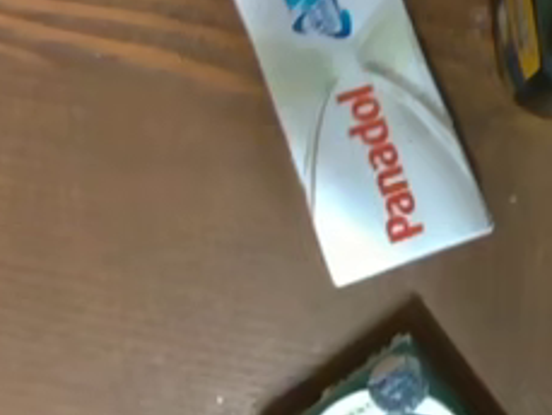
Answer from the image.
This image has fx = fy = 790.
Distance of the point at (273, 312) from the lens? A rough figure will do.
26 centimeters
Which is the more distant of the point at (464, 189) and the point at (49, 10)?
the point at (49, 10)
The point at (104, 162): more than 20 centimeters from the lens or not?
yes
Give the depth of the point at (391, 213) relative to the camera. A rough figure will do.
23 centimeters
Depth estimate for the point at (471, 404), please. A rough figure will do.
25 centimeters
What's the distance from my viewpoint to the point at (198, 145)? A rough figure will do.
27 centimeters
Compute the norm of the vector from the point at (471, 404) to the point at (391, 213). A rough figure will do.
7 centimeters
